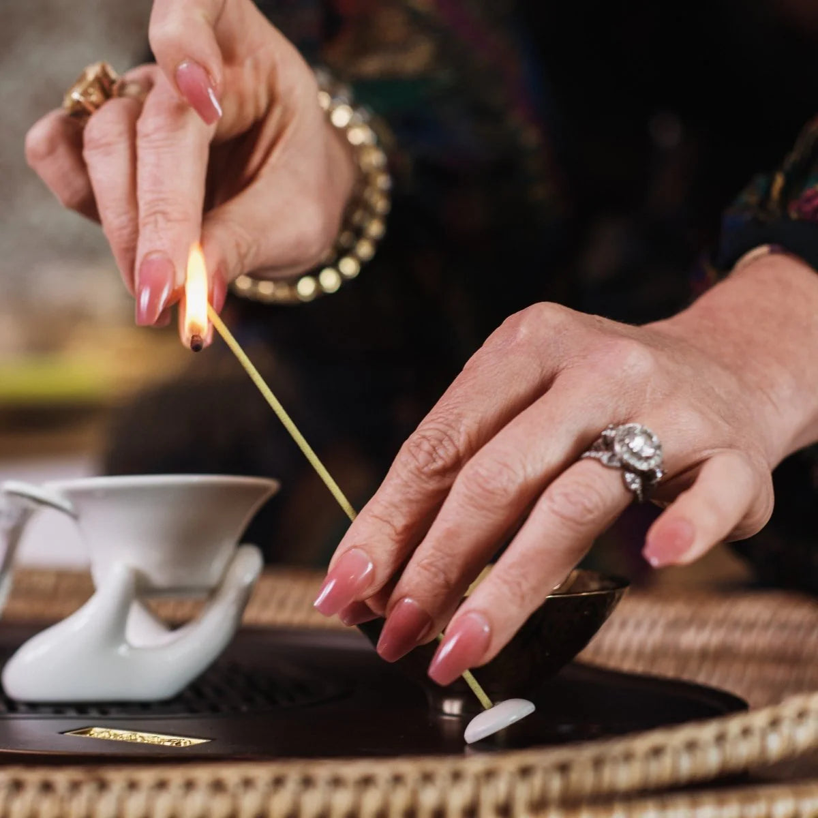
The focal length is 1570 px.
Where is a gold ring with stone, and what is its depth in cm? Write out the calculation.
Position in the image: (97, 91)
Endpoints: (62, 103), (138, 82)
Size in the image = √((138 - 62)² + (103 - 82)²) = 79 px
Physical size ≈ 2.5 cm
Depth = focal length · physical size / size in the image = 1570 · 2.5 / 79 = 49.7 cm
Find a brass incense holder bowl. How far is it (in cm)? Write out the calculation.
Position in the image: (525, 647)
Endpoints: (425, 690), (626, 589)
Size in the image = √((626 - 425)² + (690 - 589)²) = 225 px
Physical size ≈ 6.0 cm
Depth = focal length · physical size / size in the image = 1570 · 6.0 / 225 = 41.9 cm
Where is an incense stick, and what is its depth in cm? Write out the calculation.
Position in the image: (308, 451)
Endpoints: (207, 307), (488, 707)
Size in the image = √((488 - 207)² + (707 - 307)²) = 489 px
Physical size ≈ 12.8 cm
Depth = focal length · physical size / size in the image = 1570 · 12.8 / 489 = 41.1 cm
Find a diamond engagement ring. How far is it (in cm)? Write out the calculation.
Position in the image: (630, 457)
Endpoints: (604, 430), (658, 482)
Size in the image = √((658 - 604)² + (482 - 430)²) = 75 px
Physical size ≈ 1.8 cm
Depth = focal length · physical size / size in the image = 1570 · 1.8 / 75 = 37.7 cm
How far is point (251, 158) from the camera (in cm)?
52.8
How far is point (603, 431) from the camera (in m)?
0.385
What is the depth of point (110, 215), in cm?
47.6
